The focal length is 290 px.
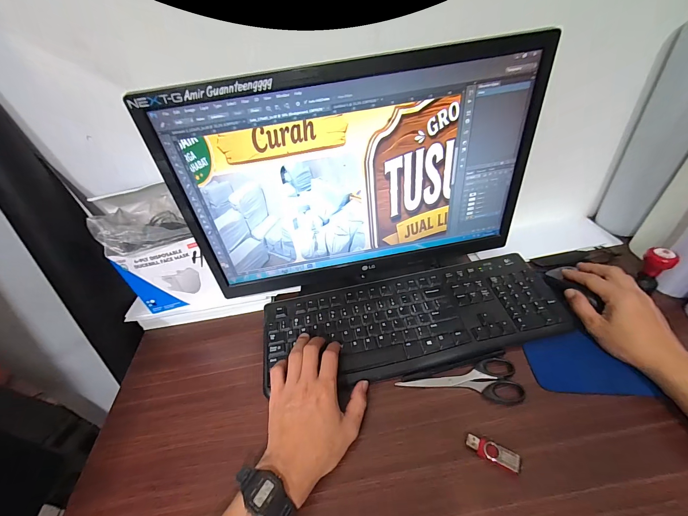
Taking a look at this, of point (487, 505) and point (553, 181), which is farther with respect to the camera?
point (553, 181)

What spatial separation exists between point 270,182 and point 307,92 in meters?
0.105

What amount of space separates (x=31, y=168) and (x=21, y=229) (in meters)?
0.081

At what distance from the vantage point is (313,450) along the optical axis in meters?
0.301

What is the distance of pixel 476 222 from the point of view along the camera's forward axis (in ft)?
1.383

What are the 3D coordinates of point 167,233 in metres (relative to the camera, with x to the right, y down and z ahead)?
(-0.225, -0.032, 0.369)

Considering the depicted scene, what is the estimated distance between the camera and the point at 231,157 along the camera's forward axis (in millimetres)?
321

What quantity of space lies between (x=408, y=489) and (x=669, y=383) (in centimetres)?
31.5

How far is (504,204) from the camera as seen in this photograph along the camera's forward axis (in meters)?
0.410

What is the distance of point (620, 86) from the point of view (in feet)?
1.515

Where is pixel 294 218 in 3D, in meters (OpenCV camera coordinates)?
(-0.063, -0.051, 0.375)

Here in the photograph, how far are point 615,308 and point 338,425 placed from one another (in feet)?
1.236

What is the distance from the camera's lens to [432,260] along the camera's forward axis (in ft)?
1.720

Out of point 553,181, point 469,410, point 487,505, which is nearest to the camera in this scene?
point 487,505

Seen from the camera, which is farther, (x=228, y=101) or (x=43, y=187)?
(x=43, y=187)

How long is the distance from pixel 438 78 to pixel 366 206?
159mm

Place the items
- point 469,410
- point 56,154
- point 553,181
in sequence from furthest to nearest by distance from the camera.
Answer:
point 553,181
point 56,154
point 469,410

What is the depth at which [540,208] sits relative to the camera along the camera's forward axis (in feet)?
1.981

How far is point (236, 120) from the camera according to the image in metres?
0.299

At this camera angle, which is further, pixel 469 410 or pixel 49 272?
pixel 49 272

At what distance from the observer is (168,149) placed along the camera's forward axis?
307 millimetres

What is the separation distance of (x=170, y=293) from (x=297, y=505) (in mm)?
333

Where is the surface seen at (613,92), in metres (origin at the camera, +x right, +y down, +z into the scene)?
(0.438, -0.268, 0.471)
